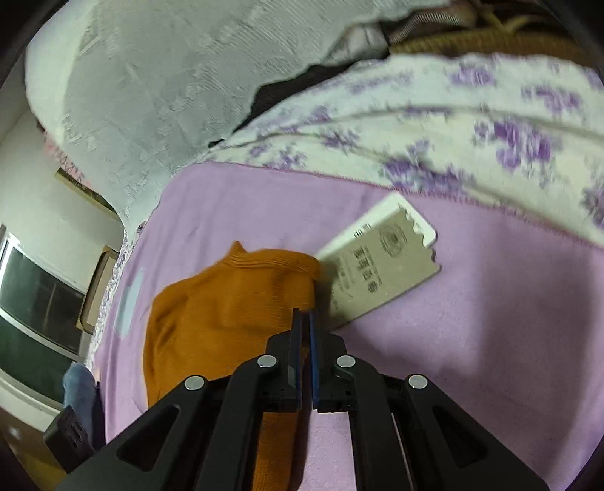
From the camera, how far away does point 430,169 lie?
0.12 metres

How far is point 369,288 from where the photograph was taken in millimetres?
125

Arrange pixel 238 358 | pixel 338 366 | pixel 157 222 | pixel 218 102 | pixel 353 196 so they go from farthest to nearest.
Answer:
pixel 157 222 → pixel 218 102 → pixel 353 196 → pixel 238 358 → pixel 338 366

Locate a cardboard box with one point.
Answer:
[96, 291]

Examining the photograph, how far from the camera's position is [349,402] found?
0.210 ft

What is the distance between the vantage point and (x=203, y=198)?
1.120ft

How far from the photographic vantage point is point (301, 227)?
0.604 ft

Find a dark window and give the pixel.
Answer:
(34,302)

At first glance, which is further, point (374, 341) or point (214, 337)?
point (214, 337)

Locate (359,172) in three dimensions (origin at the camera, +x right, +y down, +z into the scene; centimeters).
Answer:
(4.2, -6.4, 16.4)

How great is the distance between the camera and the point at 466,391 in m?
0.07

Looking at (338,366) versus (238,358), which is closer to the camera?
(338,366)

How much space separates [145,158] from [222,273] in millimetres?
696

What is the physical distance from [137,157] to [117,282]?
52.6 cm

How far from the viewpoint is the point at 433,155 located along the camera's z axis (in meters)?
0.12

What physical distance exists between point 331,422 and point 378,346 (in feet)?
0.16

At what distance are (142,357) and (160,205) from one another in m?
0.49

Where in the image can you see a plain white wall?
(49, 204)

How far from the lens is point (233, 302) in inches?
5.74

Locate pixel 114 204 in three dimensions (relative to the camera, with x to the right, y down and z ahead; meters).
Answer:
(-0.849, -0.232, 0.762)
